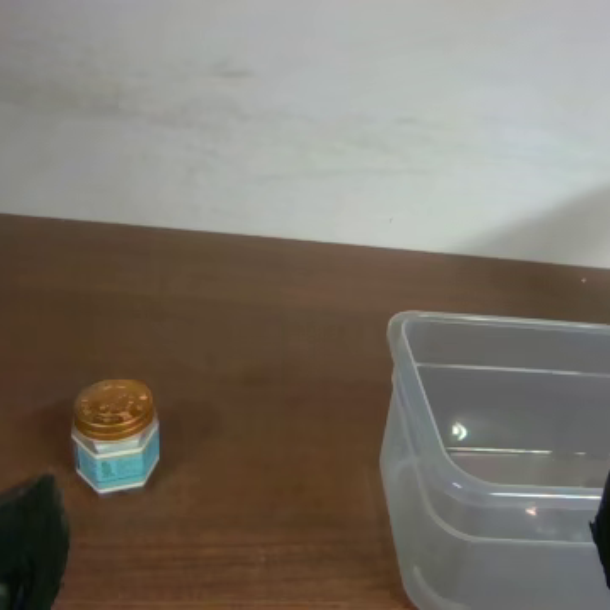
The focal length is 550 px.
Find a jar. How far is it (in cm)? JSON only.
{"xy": [116, 424], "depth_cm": 27.5}
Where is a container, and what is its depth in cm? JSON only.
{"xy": [536, 400], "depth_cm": 34.9}
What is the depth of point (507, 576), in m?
0.247
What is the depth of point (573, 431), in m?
0.364
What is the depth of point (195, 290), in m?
0.501
